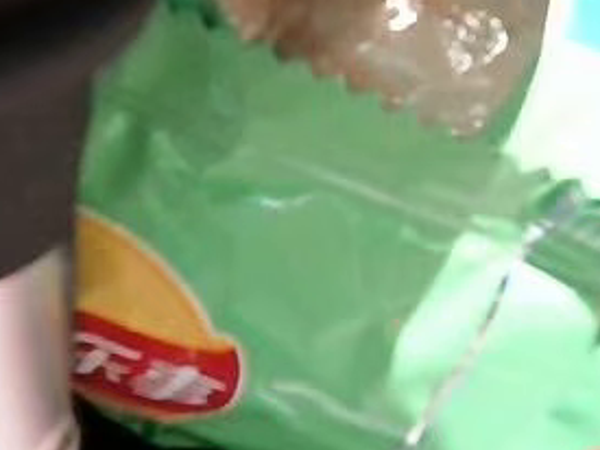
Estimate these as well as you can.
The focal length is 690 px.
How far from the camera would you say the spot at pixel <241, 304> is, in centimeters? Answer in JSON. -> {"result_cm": 8.9}
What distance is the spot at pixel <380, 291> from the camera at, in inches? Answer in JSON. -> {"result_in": 3.6}
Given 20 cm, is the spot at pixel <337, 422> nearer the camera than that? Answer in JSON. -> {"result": true}
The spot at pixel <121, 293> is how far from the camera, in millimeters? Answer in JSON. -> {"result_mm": 87}
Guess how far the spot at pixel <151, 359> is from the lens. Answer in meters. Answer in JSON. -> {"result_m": 0.092}
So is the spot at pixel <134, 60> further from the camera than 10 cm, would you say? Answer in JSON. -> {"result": false}
